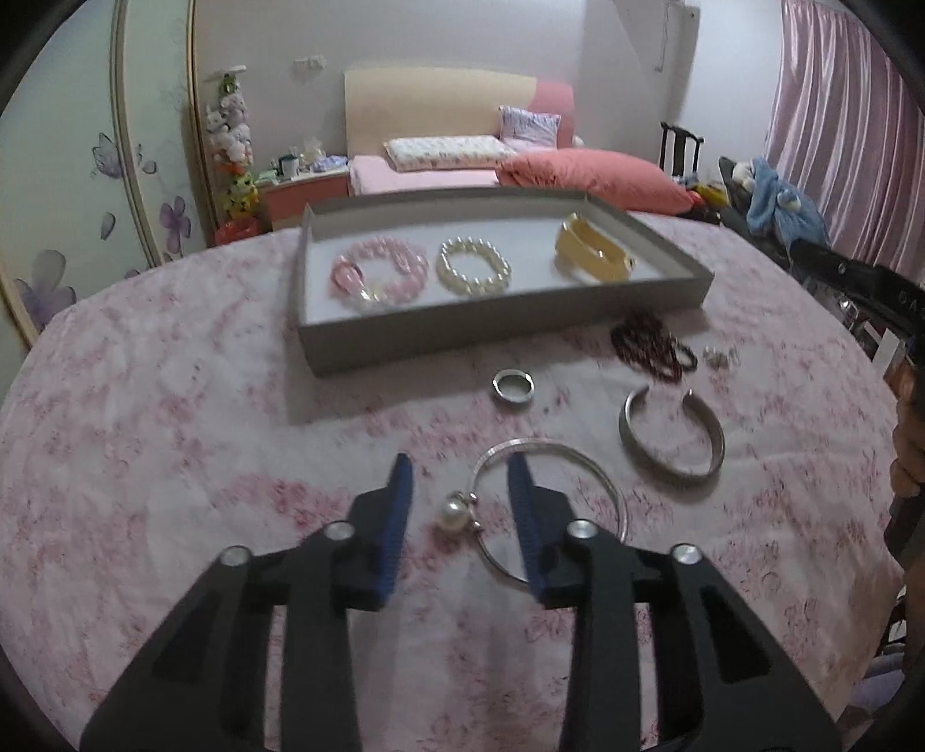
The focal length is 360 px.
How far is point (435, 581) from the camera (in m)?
0.12
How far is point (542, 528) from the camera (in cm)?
7.9
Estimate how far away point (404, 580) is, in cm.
11.7
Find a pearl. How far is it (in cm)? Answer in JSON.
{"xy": [454, 515], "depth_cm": 13.7}
